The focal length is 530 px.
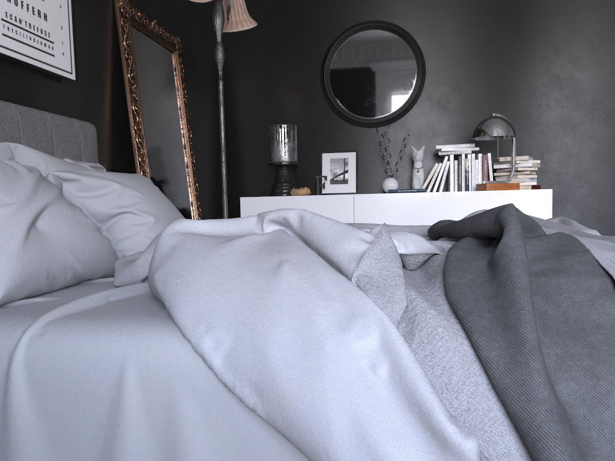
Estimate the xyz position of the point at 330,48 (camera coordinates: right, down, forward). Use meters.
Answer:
(0.20, -1.71, 4.73)

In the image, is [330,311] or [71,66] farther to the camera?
[71,66]

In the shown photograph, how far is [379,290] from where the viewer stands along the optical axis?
1094 mm

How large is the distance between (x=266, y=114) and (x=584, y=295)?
4.21m

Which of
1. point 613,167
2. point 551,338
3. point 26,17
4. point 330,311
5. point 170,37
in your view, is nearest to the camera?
point 551,338

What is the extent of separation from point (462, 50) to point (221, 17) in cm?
224

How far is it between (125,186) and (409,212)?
2461 millimetres

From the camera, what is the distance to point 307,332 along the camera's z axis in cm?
101

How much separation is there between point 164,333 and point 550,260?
0.83 m

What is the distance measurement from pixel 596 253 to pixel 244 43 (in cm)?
436

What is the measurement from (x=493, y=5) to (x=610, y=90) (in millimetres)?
1204

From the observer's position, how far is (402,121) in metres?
4.72

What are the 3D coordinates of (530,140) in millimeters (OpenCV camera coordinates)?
(1911, -860, 4561)

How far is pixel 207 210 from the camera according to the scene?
5071mm

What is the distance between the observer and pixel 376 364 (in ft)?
3.13

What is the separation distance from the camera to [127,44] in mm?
3483

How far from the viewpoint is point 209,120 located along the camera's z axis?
5.00 meters

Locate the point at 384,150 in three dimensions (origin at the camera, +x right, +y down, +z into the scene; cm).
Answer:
(69, -81, 476)

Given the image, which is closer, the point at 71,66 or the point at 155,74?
the point at 71,66

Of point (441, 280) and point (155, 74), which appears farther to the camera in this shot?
point (155, 74)

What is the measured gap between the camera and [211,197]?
16.6ft

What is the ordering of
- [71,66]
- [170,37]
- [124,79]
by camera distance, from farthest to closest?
[170,37]
[124,79]
[71,66]

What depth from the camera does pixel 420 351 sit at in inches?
38.6
